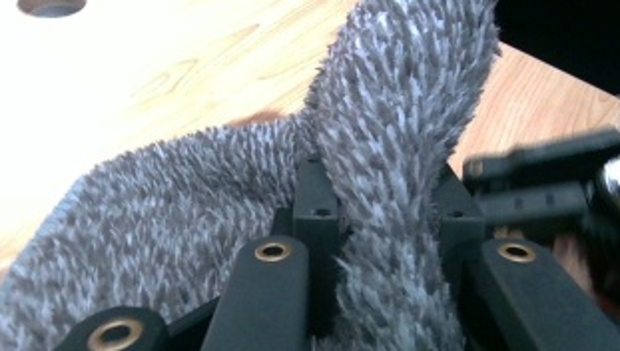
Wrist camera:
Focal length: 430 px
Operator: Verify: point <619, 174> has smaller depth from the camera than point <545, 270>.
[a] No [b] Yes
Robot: a
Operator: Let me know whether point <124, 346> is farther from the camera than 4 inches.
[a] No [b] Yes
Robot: a
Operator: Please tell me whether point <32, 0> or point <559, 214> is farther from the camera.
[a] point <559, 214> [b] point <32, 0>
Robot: b
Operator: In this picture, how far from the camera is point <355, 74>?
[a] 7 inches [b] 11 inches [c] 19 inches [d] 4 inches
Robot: d
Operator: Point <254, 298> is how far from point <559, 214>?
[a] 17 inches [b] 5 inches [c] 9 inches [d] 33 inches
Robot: b
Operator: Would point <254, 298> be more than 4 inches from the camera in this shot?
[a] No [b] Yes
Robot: a
